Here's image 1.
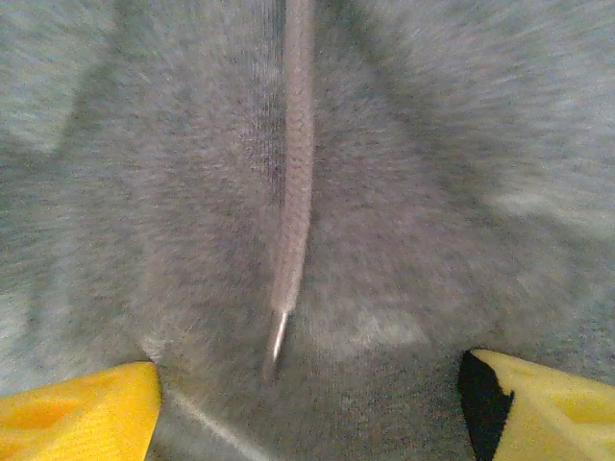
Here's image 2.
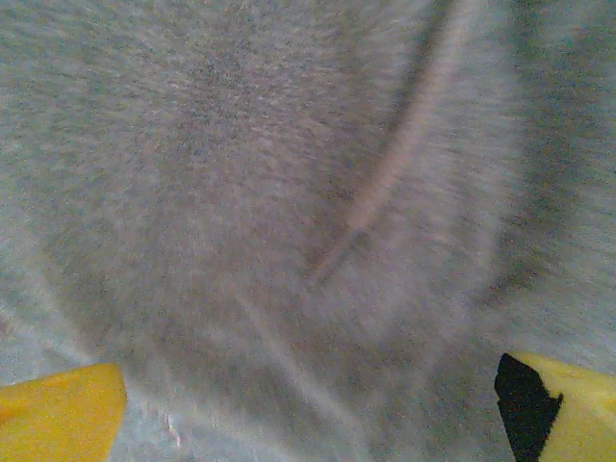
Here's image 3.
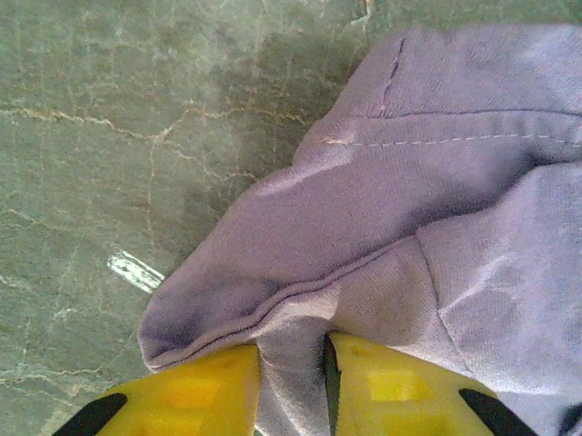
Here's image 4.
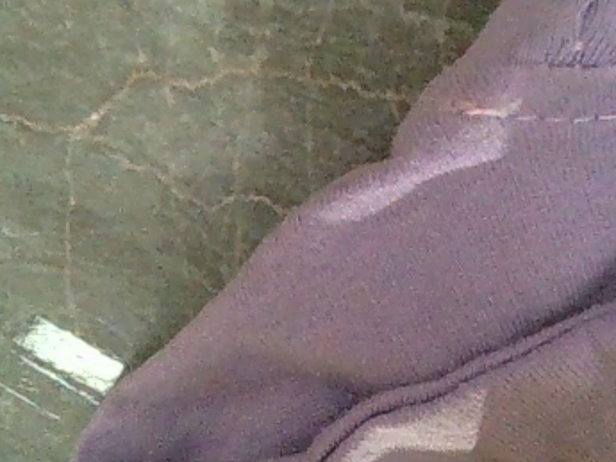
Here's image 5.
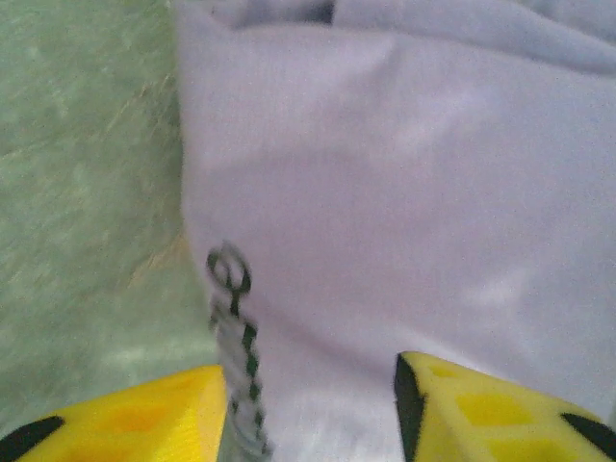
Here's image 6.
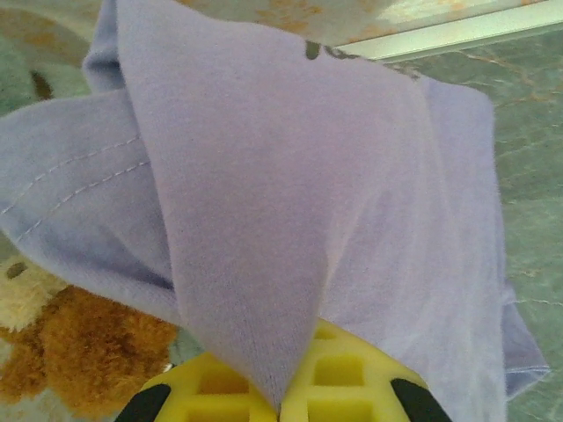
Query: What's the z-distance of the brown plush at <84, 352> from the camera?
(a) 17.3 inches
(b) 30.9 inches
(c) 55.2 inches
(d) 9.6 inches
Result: d
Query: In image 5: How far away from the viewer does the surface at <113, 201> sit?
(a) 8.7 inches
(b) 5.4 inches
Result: b
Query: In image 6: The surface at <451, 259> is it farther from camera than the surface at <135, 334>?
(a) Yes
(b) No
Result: b
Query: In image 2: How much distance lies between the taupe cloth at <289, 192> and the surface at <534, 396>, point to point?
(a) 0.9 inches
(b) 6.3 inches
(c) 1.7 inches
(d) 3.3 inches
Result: d
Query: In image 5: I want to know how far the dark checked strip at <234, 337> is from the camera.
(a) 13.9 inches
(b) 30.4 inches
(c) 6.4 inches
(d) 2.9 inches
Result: c
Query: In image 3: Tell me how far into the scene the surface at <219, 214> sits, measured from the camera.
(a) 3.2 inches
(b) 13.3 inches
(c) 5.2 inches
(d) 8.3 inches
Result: a
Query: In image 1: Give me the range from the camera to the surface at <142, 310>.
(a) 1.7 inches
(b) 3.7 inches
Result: b
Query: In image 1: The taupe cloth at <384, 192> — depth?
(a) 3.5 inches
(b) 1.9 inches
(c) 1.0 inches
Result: a
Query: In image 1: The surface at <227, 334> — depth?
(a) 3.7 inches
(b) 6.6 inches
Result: a
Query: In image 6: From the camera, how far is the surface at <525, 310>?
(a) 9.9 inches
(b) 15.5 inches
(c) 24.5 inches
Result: a
